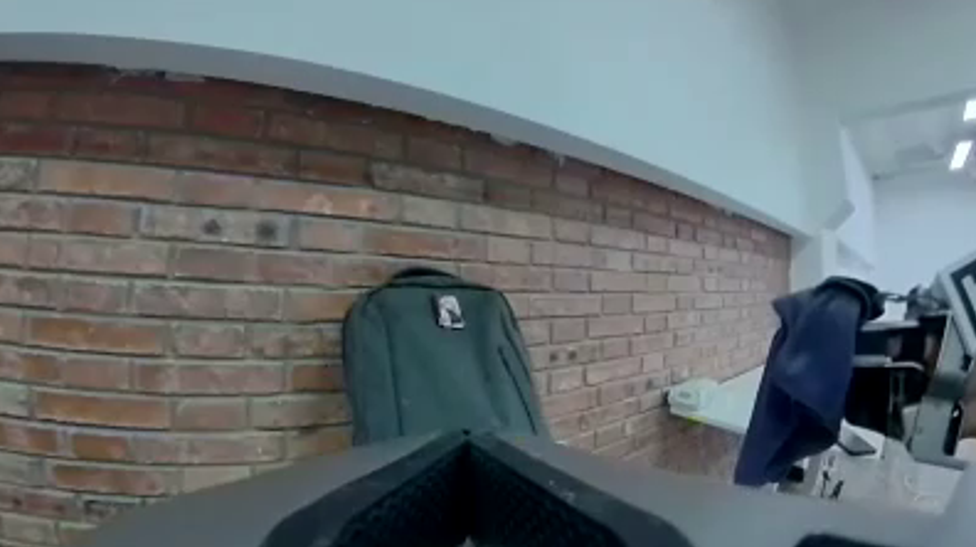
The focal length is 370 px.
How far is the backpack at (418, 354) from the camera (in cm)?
55.1
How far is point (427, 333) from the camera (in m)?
0.531
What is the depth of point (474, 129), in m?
0.738
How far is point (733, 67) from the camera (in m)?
1.057
